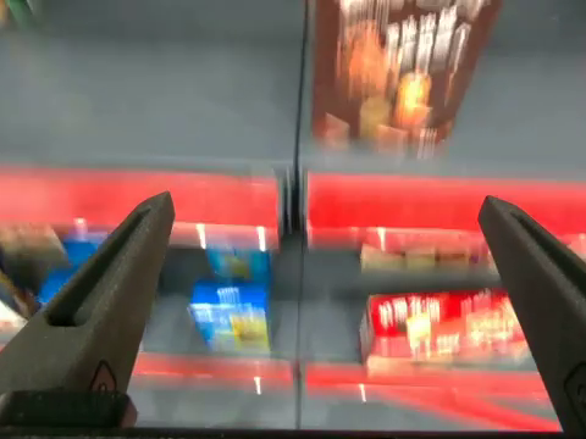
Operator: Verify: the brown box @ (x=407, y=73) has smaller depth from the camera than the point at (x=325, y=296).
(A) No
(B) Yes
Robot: (B)
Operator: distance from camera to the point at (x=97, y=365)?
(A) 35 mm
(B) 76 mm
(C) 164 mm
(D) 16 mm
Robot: (B)
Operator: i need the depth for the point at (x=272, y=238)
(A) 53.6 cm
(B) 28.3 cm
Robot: (B)
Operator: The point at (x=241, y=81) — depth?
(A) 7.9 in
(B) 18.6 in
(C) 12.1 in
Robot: (C)
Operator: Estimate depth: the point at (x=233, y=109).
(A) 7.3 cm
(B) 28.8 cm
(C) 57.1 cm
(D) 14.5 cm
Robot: (B)
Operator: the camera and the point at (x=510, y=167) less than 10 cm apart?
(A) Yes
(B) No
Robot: (B)
